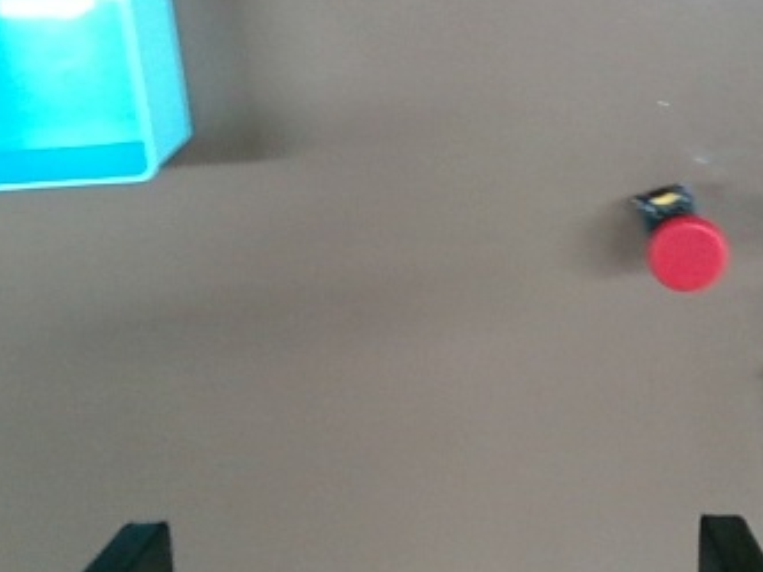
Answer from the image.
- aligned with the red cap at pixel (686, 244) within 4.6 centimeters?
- No.
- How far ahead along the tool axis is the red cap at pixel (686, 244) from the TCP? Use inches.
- 10.7 inches.
